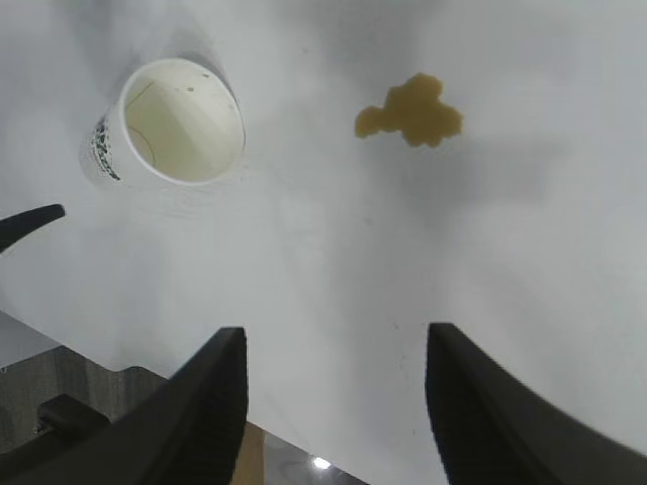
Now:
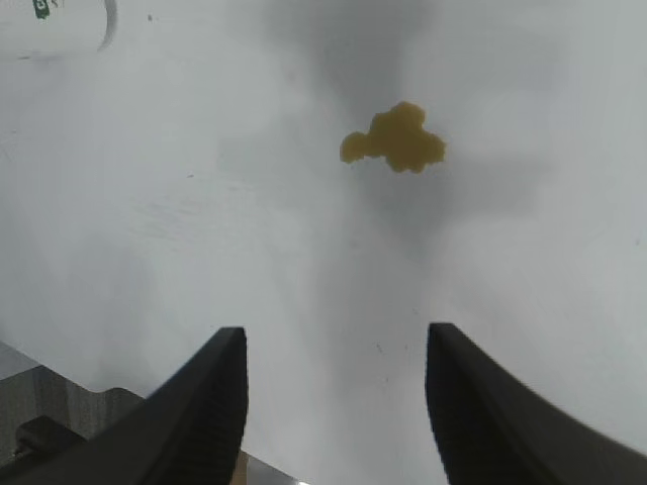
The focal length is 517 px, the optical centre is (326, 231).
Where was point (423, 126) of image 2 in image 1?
[439, 98]
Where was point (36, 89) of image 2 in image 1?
[50, 71]
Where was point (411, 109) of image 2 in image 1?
[428, 81]
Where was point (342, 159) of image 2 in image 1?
[356, 134]
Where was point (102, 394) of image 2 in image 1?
[121, 373]
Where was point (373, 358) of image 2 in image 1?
[389, 335]
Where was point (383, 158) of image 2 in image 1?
[399, 132]
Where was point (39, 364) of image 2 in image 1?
[60, 344]
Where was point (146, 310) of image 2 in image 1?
[162, 290]
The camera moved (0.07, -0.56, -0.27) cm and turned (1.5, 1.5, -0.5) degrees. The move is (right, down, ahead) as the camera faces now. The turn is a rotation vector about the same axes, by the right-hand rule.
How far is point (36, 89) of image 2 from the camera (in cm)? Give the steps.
Same point in image 1: (50, 71)
Lens distortion: small
Without the rotation = (50, 71) rotated by (-1.5, -1.5, 0.5) degrees = (36, 81)
Parallax in y = 81 − 89 = -8 px, too small to triangulate
Estimated depth ≈ 46.9 cm
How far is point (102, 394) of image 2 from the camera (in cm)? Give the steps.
Same point in image 1: (121, 373)
Lens distortion: small
Without the rotation = (121, 373) rotated by (-1.5, -1.5, 0.5) degrees = (102, 387)
Parallax in y = 387 − 394 = -7 px, too small to triangulate
Estimated depth ≈ 45.9 cm
